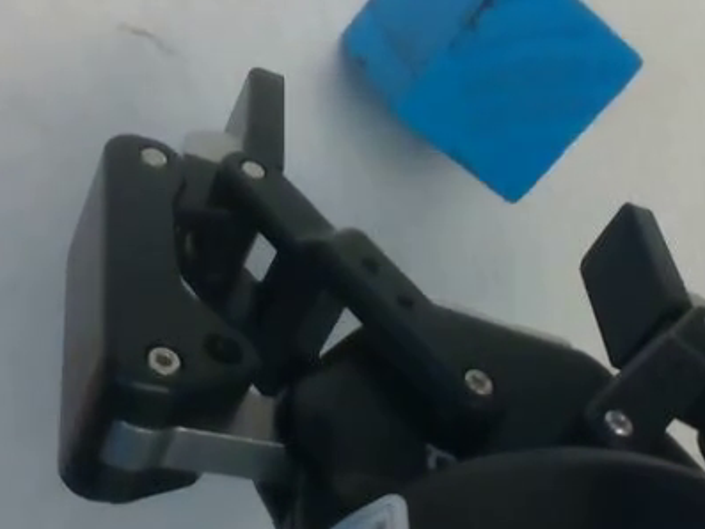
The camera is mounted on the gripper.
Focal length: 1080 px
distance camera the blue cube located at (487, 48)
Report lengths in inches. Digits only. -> 10.3
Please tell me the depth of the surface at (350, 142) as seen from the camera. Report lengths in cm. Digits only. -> 32.5
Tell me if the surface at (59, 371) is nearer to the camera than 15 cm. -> Nope.
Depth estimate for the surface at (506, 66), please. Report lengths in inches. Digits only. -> 10.5
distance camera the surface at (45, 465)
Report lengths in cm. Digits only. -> 35.9
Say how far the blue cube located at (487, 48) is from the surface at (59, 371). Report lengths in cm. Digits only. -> 17.1
